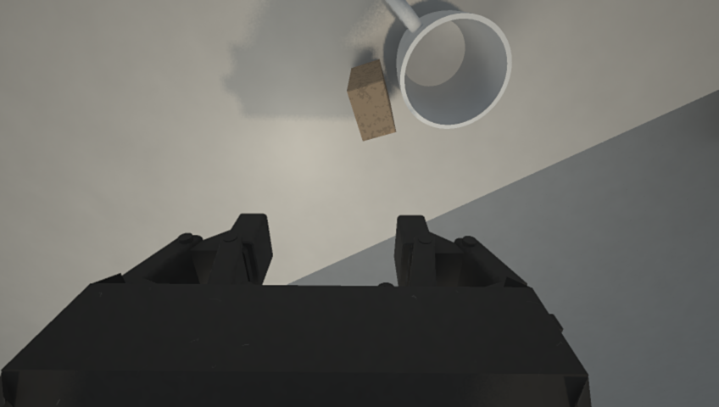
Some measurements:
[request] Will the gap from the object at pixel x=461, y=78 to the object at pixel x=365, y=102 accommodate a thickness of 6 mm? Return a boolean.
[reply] true
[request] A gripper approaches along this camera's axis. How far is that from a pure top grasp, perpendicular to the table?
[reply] 34°
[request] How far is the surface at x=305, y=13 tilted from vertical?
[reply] 90°
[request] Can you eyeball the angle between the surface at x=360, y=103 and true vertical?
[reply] 90°
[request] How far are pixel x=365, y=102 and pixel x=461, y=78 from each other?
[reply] 115 mm
